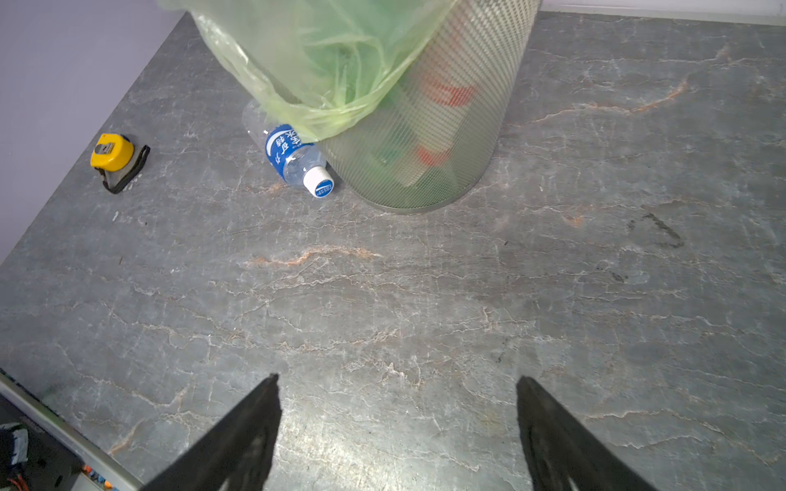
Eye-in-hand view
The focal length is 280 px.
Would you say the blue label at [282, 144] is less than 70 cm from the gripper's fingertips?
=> yes
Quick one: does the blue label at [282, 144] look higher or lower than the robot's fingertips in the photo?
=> higher
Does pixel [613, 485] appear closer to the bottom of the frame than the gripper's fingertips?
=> yes
